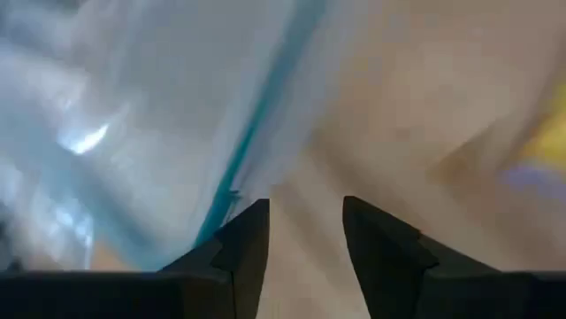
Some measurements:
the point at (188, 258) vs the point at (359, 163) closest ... the point at (188, 258)
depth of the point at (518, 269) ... 11.6 centimeters
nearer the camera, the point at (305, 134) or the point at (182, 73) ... the point at (305, 134)
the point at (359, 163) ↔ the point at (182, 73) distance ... 13.0 centimeters
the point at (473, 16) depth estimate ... 12.2 centimeters
